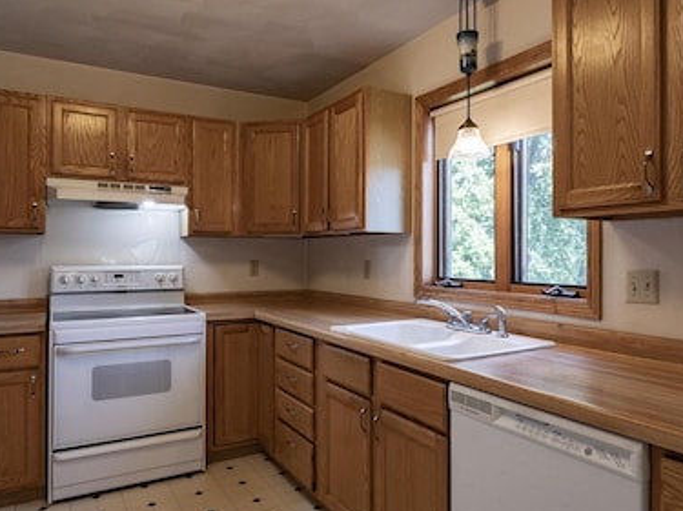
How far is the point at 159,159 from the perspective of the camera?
3.29 metres

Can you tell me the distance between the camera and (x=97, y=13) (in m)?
2.65

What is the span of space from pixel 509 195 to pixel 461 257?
0.46 meters

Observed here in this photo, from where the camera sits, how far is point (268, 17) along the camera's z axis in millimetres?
2644

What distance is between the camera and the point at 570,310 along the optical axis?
77.0 inches

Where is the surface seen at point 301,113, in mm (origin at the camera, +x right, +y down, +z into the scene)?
(-298, -1090, 4108)

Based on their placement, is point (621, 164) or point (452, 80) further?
point (452, 80)

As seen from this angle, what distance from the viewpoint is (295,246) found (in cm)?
407

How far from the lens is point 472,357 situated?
5.65 ft

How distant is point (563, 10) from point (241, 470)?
9.00 feet

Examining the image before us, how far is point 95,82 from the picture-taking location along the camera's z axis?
3423mm

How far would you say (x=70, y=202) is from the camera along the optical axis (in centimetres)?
323

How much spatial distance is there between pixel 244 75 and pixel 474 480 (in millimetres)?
2887

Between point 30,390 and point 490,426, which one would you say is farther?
point 30,390

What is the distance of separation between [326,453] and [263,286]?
1749mm

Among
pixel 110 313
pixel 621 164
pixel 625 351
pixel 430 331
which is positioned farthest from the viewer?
pixel 110 313

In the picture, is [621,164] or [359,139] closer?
[621,164]

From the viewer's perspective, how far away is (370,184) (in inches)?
110

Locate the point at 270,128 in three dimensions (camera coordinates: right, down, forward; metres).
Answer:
(-0.46, -0.83, 3.51)

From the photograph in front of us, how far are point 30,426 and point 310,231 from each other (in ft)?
5.90

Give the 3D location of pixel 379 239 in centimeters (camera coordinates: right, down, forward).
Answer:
(24, -10, 319)

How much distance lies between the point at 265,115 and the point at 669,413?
11.2 feet

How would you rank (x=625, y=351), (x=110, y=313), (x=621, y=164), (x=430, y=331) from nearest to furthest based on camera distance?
(x=621, y=164)
(x=625, y=351)
(x=430, y=331)
(x=110, y=313)
